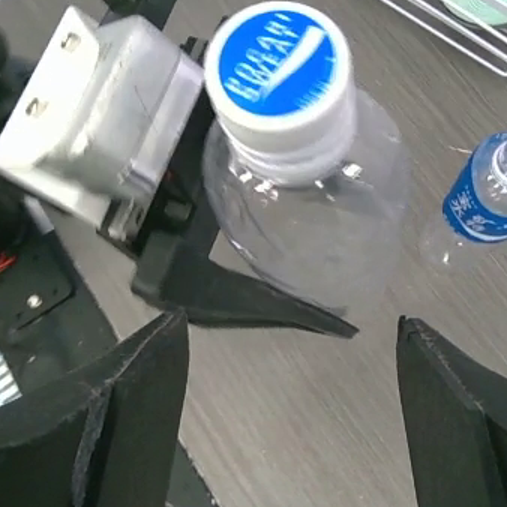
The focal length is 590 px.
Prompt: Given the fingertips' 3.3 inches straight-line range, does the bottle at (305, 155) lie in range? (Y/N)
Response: Y

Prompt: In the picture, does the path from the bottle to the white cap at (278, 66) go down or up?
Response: Up

